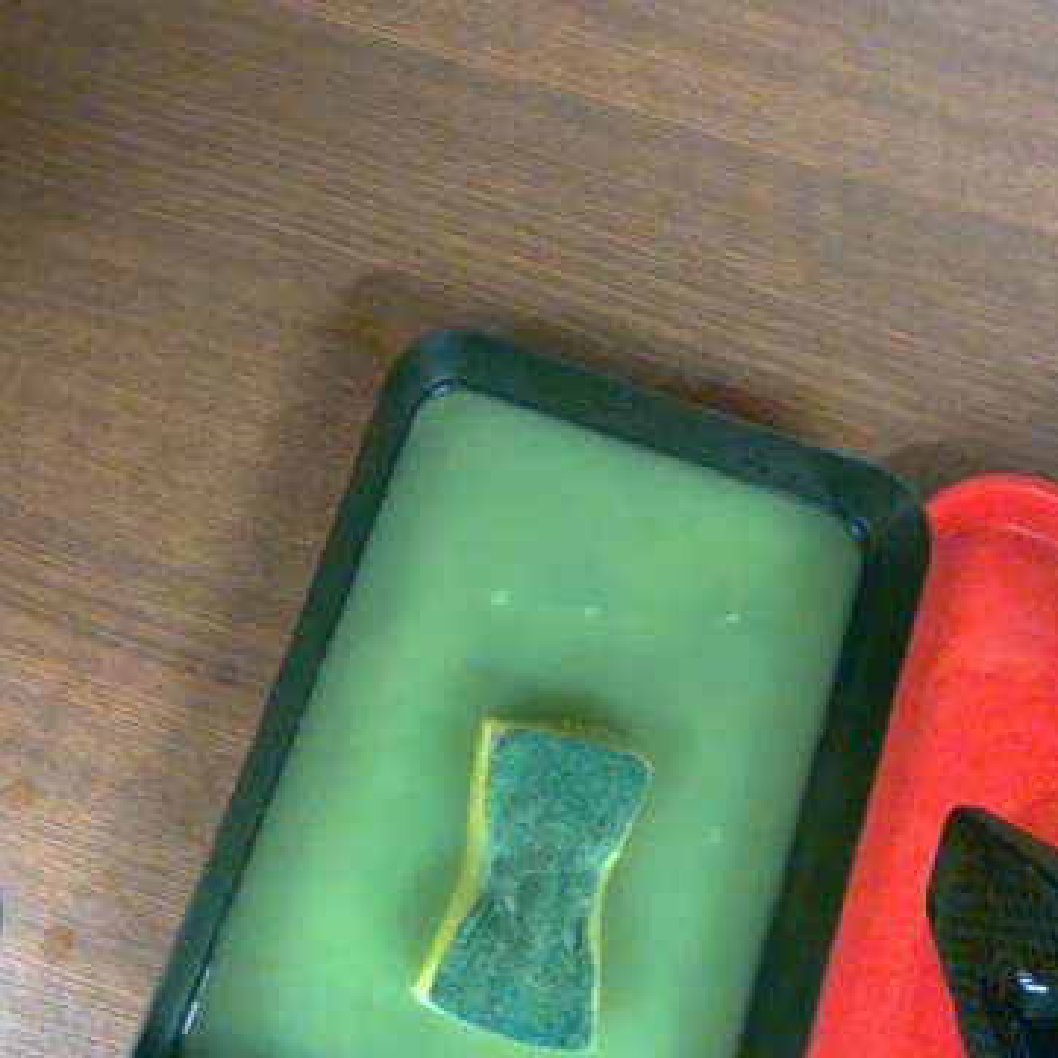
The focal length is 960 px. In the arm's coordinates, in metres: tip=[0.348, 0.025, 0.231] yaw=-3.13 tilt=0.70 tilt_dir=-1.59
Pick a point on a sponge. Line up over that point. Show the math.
Sponge: at (509, 974)
Spot straight below the gripper: (447, 799)
Error right in the image ~ 0.020 m
Error up in the image ~ -0.052 m
Image right, in the arm's axes = (cos(yaw), sin(yaw)) = (cos(-3.13), sin(-3.13)) = (-1.000, -0.012)
Image up, in the arm's axes = (-sin(yaw), cos(yaw)) = (0.012, -1.000)
Move = error right * image right + error up * image up = 0.020 * (-1.000, -0.012) + (-0.052) * (0.012, -1.000) = (-0.021, 0.052) m
New position = tip + move = (0.348, 0.025) + (-0.021, 0.052) = (0.327, 0.077) m
Distance to move = sqrt((-0.021)**2 + 0.052**2) = 0.056 m
Lined up before the move (within 0.02 m)? 0.056 >= 0.02, so no
